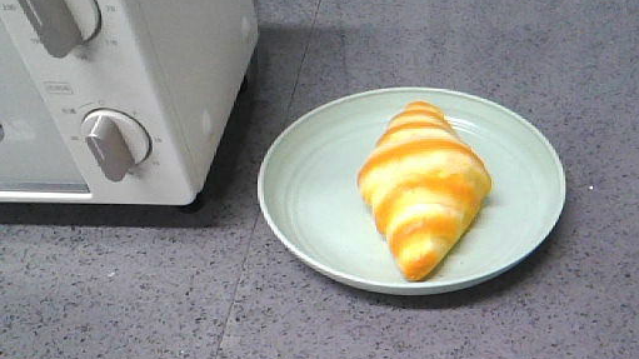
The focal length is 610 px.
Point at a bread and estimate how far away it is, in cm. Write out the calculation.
Pixel: (423, 183)
Opposite edges: (376, 224), (469, 147)
Size in the image = √((469 - 376)² + (224 - 147)²) = 121 px
True size ≈ 7.3 cm
Depth = focal length · true size / size in the image = 610 · 7.3 / 121 = 36.8 cm
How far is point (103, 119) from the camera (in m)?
0.326
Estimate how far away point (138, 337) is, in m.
0.348
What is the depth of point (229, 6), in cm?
43.0
